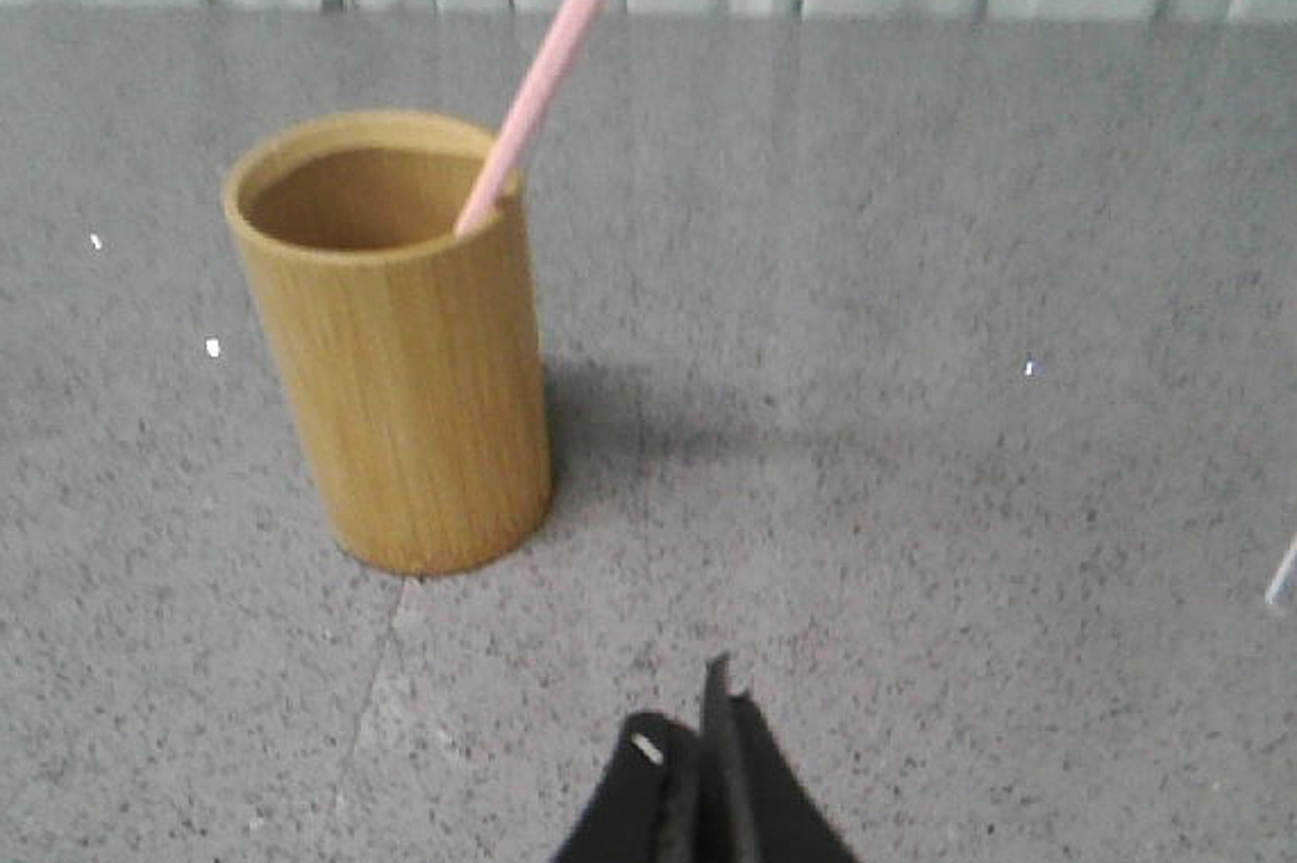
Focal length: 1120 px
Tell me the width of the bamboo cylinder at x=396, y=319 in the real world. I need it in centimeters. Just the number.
7.8

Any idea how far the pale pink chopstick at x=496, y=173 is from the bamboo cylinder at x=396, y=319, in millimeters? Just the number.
47

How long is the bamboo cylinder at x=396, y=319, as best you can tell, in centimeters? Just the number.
14.7

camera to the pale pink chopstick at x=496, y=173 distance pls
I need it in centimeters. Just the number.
30.0

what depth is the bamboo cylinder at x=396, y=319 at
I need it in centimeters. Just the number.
30.4

